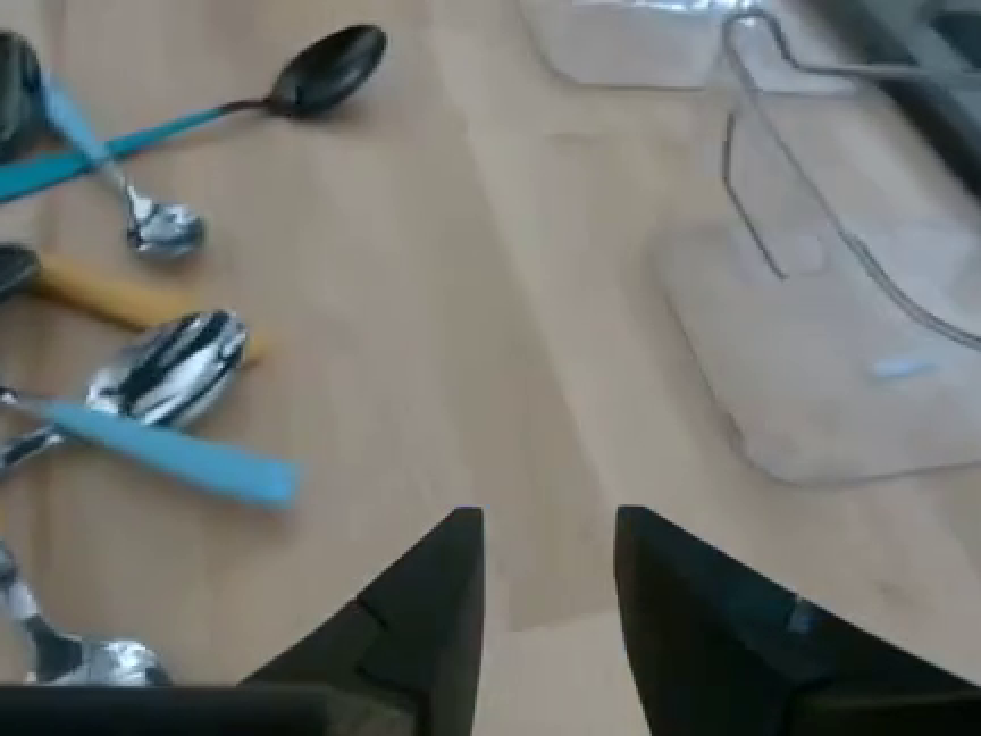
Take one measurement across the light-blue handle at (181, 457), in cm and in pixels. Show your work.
Actual span: about 8.5 cm
Edge pixels: (53, 422), (296, 490)
Span in the image = sqrt((296 - 53)^2 + (490 - 422)^2) = 252 px
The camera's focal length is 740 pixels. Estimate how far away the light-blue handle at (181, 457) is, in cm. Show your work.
Distance = focal length * actual span / span in the image = 740 * 8.5 / 252 = 25.0 cm
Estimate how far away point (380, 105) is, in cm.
37.5
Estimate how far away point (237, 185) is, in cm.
32.7
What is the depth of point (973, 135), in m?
0.435
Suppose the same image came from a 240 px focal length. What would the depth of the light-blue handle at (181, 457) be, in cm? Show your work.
Distance = focal length * actual span / span in the image = 240 * 8.5 / 252 = 8.1 cm
